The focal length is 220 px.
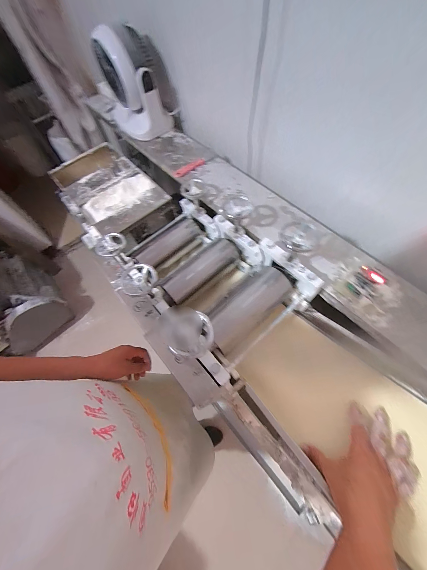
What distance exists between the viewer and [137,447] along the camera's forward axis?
0.36 m

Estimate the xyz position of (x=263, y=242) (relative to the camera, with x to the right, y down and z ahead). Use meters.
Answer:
(0.125, -0.106, 0.549)

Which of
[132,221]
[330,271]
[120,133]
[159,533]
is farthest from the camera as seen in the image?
[120,133]

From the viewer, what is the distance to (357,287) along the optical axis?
528 mm

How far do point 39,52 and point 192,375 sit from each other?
1470mm

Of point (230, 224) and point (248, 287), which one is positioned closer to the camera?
point (248, 287)

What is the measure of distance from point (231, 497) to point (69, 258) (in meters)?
2.10

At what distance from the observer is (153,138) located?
824 mm

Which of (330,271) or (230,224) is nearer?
(330,271)

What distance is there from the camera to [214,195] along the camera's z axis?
2.290 ft

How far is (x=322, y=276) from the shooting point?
546 mm

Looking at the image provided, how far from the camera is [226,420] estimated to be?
1352 mm

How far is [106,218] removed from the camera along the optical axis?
31.05 inches

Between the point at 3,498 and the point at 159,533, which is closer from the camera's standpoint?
the point at 3,498

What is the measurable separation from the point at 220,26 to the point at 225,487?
190.8 cm

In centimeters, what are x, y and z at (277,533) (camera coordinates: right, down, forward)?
(31.8, 124.0, 110.3)

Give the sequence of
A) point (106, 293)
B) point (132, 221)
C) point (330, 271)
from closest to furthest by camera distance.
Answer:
point (330, 271), point (132, 221), point (106, 293)

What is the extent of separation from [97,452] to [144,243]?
0.59m

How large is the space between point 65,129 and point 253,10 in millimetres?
1361

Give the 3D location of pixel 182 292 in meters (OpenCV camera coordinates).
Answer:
(-0.082, 0.019, 0.585)

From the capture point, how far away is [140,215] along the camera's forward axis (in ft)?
2.54

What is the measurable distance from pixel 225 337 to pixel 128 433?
246 millimetres

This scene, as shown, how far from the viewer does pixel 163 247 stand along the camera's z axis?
0.74 meters
